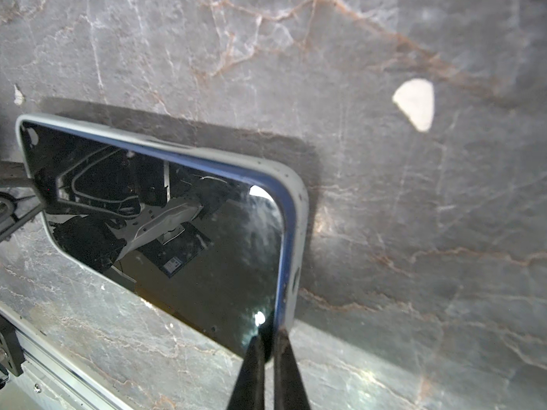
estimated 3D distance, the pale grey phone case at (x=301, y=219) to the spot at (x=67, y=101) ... 124 mm
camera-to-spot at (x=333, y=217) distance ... 87 mm
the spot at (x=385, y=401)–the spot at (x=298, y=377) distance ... 53 mm
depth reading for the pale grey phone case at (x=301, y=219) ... 85 mm
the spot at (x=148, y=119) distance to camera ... 106 mm
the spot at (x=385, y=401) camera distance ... 103 mm
